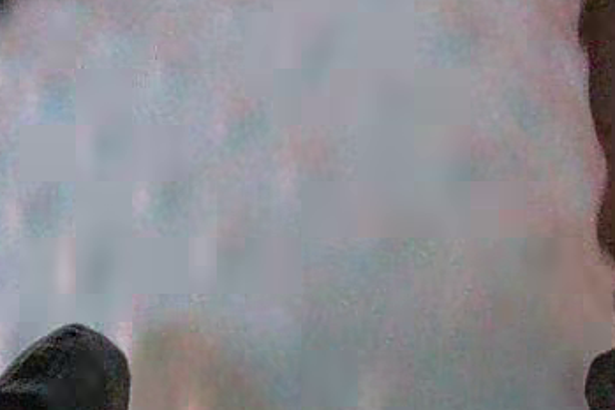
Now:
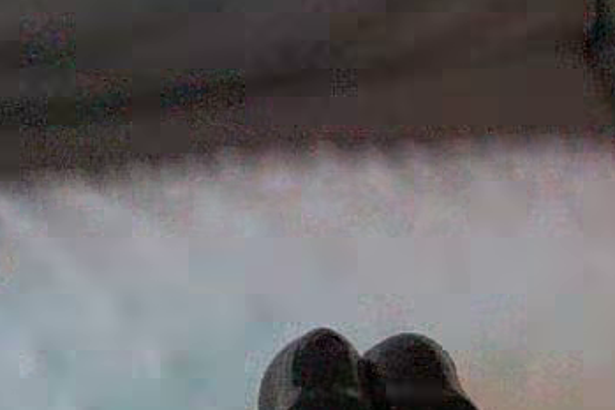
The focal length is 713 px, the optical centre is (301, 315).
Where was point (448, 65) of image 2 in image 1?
out of view
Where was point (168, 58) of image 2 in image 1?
out of view
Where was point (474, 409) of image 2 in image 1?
on the gripper
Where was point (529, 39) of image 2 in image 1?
out of view
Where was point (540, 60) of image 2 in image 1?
out of view
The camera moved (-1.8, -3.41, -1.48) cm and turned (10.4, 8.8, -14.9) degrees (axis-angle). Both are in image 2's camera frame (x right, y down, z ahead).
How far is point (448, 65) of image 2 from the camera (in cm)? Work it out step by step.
Same point in image 1: out of view, so can't triangulate
Estimated depth ≈ 36.4 cm
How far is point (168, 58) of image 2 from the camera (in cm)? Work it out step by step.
Same point in image 1: out of view, so can't triangulate
Estimated depth ≈ 36.2 cm
